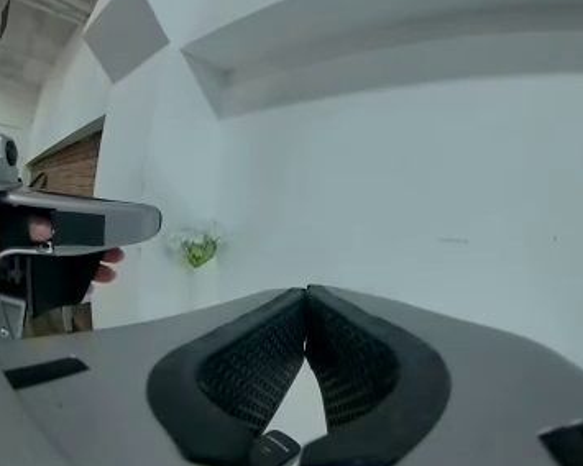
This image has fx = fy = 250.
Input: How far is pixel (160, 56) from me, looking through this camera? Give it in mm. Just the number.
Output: 492
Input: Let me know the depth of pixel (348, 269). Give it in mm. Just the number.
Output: 482
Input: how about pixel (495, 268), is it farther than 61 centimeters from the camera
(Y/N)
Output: N
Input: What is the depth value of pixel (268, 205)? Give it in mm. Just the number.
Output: 569
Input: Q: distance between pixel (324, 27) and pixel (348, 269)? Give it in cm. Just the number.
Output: 50.8
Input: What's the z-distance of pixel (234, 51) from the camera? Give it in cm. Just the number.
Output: 50.3
